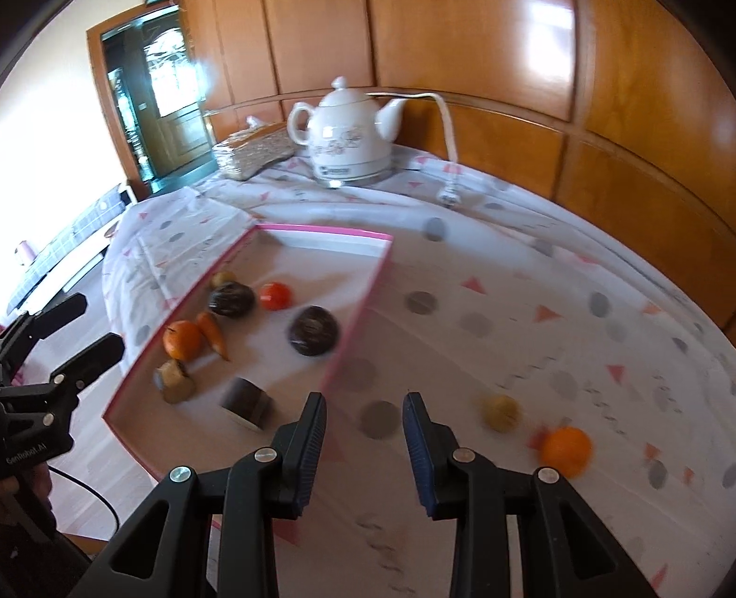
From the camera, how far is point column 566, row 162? 12.6 inches
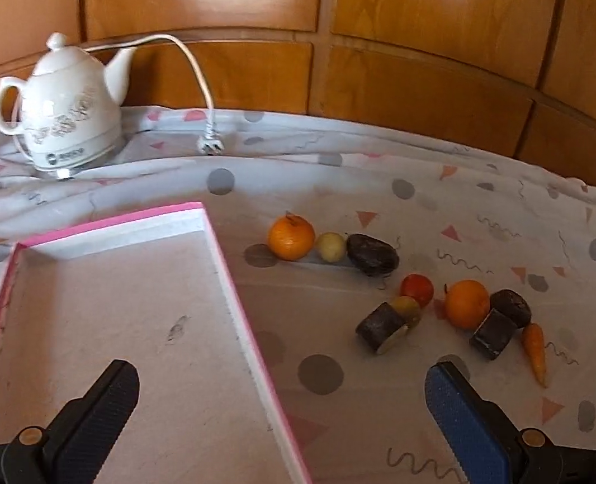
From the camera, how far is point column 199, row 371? 8.0 inches
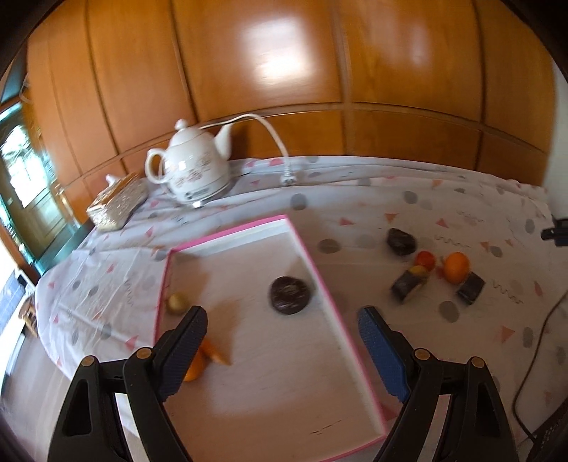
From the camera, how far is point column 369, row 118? 16.2 inches
